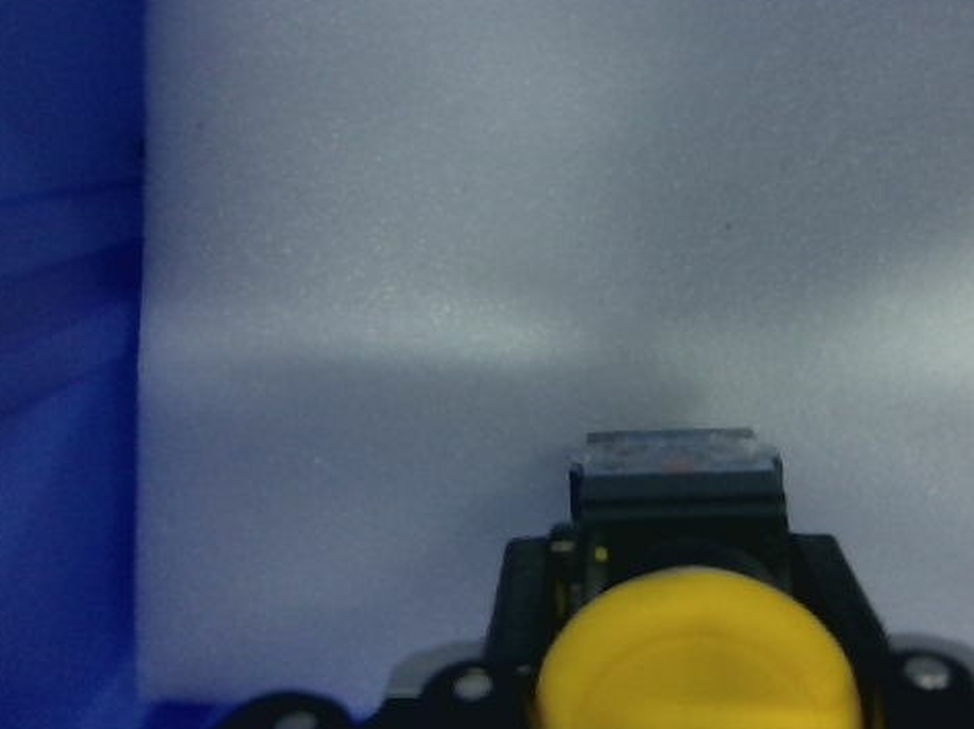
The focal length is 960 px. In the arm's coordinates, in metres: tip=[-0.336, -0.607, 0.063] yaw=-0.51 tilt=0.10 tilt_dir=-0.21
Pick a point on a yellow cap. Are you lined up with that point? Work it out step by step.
Yellow cap: at (684, 655)
Going straight down, the gripper lands at: (642, 520)
Offset right in the image ≈ -0.005 m (as if seen from straight overhead; perspective puts the point's pixel right of the landing spot)
Offset up in the image ≈ 0.011 m (as if seen from straight overhead; perspective puts the point's pixel below the landing spot)
Image right, in the arm's axes = (cos(yaw), sin(yaw)) = (cos(-0.51), sin(-0.51)) = (0.873, -0.488)
Image up, in the arm's axes = (-sin(yaw), cos(yaw)) = (0.488, 0.873)
Move = offset right × image right + offset up × image up = -0.005 × (0.873, -0.488) + 0.011 × (0.488, 0.873) = (0.001, 0.012) m
New position = tip + move = (-0.336, -0.607) + (0.001, 0.012) = (-0.335, -0.595) m
Length of the move = √(0.001² + 0.012²) = 0.012 m
Lined up (within 0.02 m)? 0.012 < 0.02, so yes
